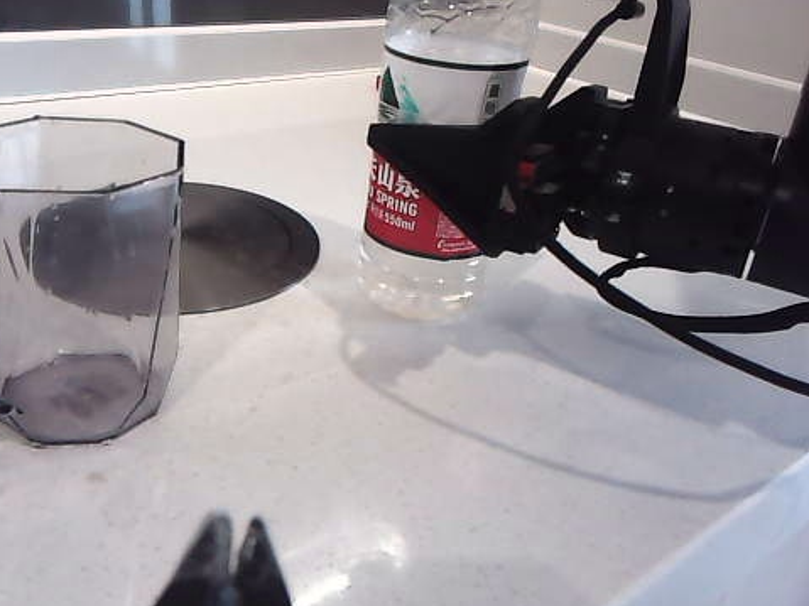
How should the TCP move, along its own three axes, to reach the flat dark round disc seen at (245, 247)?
left by 1.3 in / down by 5.4 in / forward by 12.5 in

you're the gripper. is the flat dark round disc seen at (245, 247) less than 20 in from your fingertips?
yes

